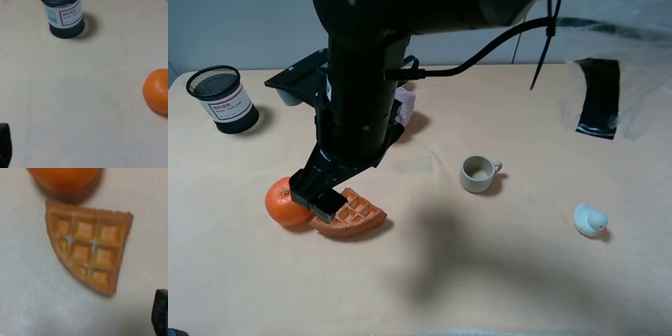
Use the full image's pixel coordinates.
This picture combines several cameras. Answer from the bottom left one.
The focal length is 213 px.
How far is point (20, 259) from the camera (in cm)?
23.9
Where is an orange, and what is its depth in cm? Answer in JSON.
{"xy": [63, 175], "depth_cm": 16.9}
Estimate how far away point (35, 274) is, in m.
0.240
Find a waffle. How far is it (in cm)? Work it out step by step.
Location: (90, 253)
Opposite edges: (51, 243), (122, 254)
Span in the image = √((122 - 51)² + (254 - 243)²) = 72 px
Real span ≈ 6.6 cm
Distance from the camera = focal length · real span / span in the image = 213 · 6.6 / 72 = 19.5 cm
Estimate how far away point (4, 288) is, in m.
0.248
